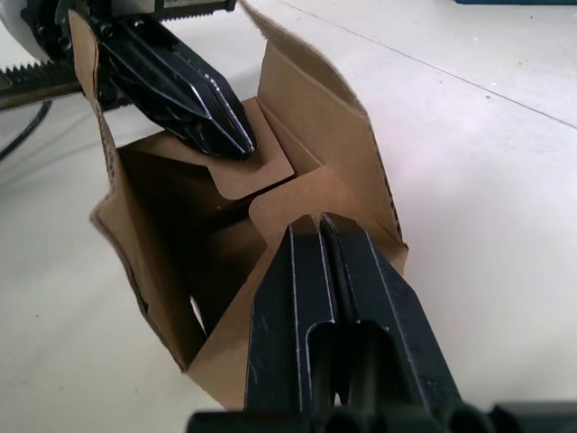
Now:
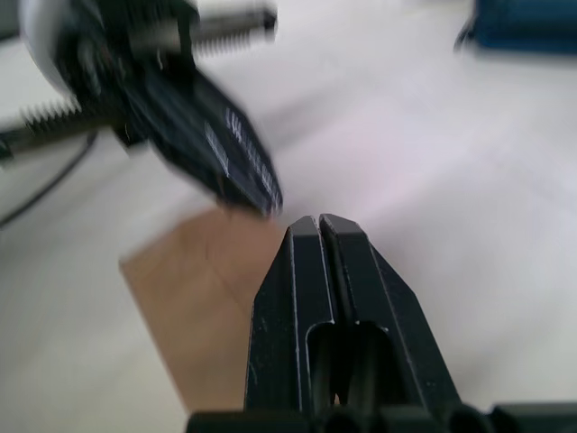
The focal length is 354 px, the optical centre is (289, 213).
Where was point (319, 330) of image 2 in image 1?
on the gripper
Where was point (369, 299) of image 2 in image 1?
on the gripper
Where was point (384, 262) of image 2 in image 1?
on the gripper
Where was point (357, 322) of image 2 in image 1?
on the gripper
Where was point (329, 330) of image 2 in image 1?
on the gripper
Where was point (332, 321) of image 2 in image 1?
on the gripper
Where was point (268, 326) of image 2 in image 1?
on the gripper
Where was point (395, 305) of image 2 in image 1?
on the gripper
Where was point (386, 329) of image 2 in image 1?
on the gripper
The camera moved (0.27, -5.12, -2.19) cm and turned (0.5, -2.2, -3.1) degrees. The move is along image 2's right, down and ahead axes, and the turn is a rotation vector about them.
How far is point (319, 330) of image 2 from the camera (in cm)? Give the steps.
Match in image 1: it moves with the camera, so can't triangulate
Estimated depth: about 6.0 cm
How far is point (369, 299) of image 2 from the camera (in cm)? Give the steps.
Match in image 1: it moves with the camera, so can't triangulate
Estimated depth: about 6.4 cm
